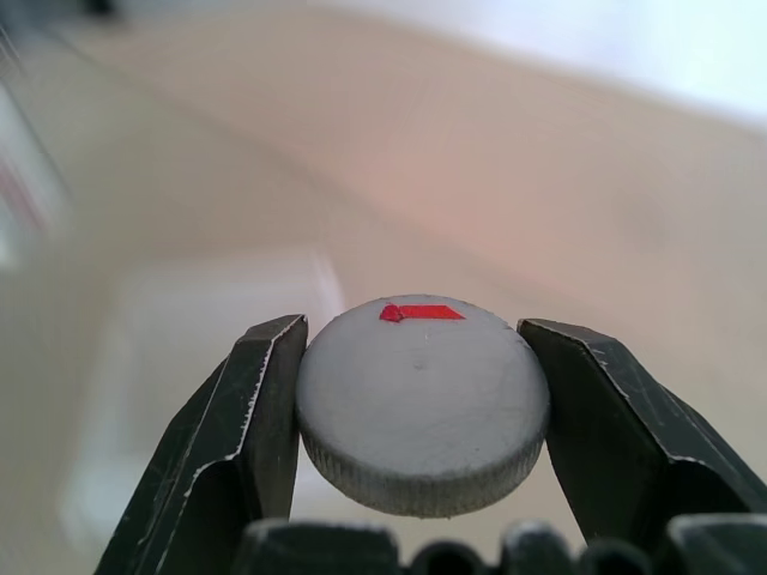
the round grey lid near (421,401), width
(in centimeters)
4.4 cm
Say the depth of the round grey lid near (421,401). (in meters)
0.081 m
